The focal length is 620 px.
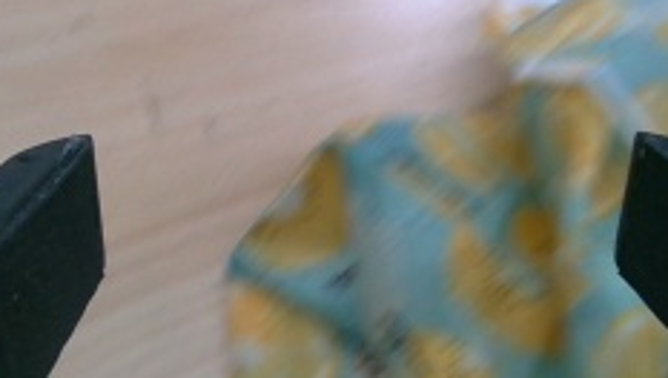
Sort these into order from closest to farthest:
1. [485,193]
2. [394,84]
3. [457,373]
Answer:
[457,373] → [485,193] → [394,84]

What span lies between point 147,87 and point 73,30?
2.34 inches

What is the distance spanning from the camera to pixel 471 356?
0.185 m

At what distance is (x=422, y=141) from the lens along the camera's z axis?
8.76 inches

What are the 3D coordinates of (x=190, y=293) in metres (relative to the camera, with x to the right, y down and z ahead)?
(-0.048, 0.034, 0.208)

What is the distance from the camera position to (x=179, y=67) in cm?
27.5

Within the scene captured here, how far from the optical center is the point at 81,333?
0.198m

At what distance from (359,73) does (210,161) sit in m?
0.080

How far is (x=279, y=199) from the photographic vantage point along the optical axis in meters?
0.231

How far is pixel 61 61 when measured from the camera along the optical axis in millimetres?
275

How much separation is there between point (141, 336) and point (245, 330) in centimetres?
3.3

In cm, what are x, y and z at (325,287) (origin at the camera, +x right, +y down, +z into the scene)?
(-0.3, 3.2, 20.7)

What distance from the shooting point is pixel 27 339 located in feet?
0.246

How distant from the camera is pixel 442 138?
224 mm

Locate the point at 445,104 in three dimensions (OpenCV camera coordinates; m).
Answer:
(0.047, -0.036, 0.265)

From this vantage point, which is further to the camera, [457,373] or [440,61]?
[440,61]

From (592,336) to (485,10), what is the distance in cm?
18.1

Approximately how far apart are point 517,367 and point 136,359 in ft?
0.372

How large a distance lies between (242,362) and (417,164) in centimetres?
8.6

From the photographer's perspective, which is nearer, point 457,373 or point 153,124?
point 457,373

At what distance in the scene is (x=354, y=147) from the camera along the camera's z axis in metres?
0.218

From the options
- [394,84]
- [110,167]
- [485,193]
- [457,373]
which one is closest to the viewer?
[457,373]
